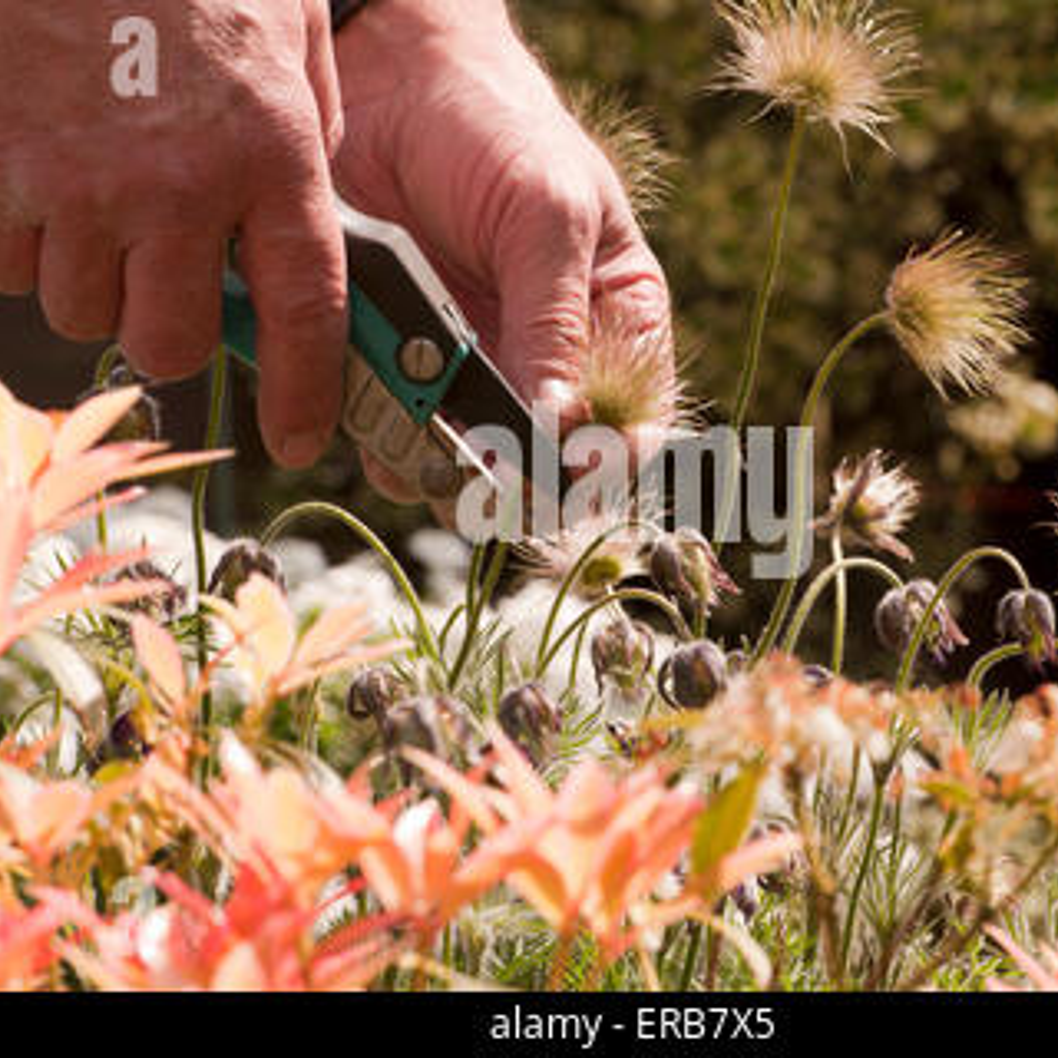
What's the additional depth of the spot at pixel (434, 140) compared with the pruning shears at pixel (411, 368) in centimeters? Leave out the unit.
19.0
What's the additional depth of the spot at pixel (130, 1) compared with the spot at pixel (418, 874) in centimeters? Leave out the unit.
20.9
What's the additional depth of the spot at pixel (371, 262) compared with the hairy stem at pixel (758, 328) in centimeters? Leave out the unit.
11.3
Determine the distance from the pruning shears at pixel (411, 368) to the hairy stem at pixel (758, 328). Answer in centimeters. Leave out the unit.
13.7
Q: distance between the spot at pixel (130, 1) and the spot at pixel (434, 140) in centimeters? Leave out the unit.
26.6
